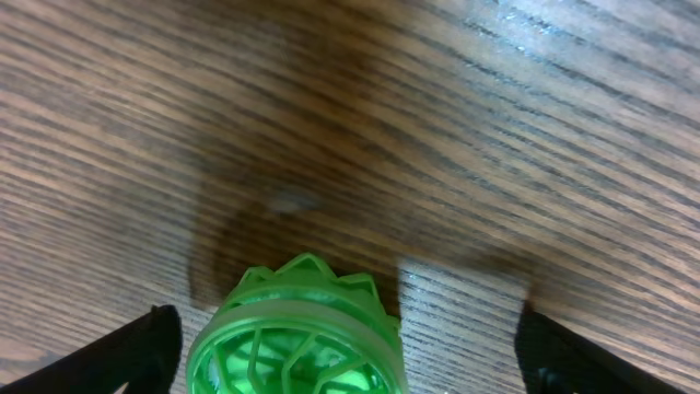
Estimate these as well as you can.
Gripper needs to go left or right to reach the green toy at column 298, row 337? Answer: left
